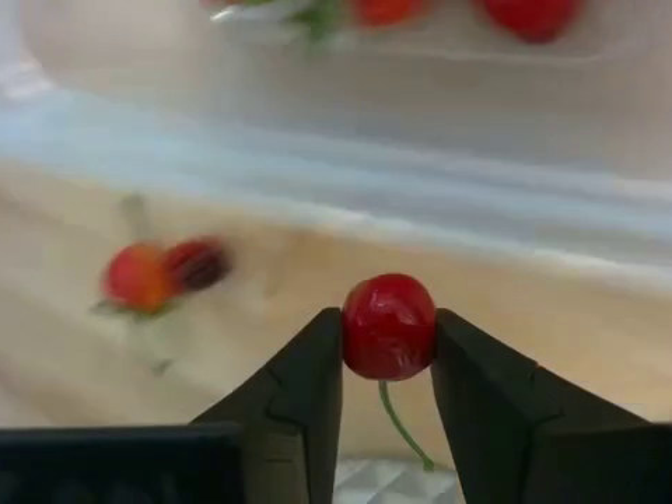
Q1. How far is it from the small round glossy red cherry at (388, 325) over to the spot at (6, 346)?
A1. about 22.6 cm

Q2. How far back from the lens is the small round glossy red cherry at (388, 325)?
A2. about 9.4 cm

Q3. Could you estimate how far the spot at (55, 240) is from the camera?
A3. about 19.3 cm

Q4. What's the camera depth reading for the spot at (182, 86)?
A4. about 14.6 cm

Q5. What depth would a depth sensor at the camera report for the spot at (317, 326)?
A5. about 9.5 cm

